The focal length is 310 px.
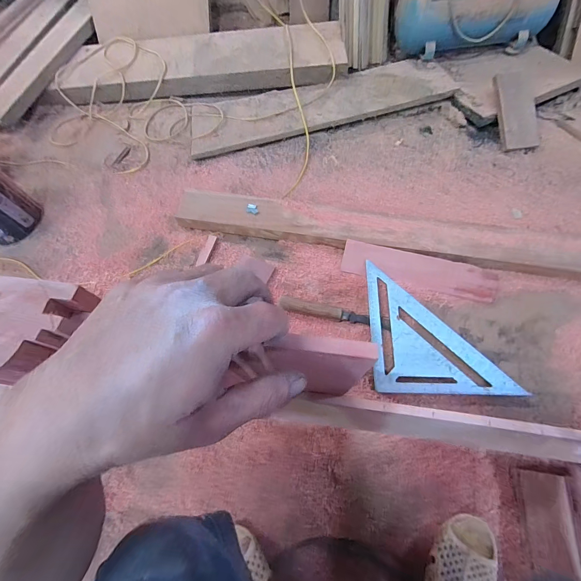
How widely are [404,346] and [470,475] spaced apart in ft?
0.837

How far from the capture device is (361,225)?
2.501ft

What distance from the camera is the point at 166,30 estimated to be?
118.1 cm

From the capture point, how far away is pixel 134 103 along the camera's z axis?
1054 millimetres

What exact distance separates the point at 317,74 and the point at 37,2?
3.979 feet

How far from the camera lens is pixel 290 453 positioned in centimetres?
59.4

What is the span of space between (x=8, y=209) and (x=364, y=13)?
1.242m

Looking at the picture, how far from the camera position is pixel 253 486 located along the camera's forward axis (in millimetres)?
581

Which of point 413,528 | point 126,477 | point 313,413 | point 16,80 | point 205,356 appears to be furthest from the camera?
point 16,80

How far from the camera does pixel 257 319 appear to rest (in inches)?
6.79

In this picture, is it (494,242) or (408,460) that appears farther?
(494,242)

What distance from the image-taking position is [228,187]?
2.959 feet

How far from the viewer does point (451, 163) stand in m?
0.908

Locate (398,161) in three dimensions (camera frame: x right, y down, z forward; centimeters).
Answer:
(32.7, -39.1, 92.2)

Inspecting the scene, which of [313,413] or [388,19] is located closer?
[313,413]

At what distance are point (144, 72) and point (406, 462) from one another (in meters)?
1.358

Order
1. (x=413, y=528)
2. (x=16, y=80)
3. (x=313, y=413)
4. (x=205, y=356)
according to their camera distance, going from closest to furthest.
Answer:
1. (x=205, y=356)
2. (x=313, y=413)
3. (x=413, y=528)
4. (x=16, y=80)

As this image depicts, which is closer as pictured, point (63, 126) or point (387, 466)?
point (387, 466)

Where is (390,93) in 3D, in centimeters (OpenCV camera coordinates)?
(32.1, -63.5, 98.3)

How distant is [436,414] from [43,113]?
5.014ft

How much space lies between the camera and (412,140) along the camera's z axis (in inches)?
37.46

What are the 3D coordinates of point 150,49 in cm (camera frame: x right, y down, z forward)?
(-50.2, -86.6, 109.6)

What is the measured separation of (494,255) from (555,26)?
920mm
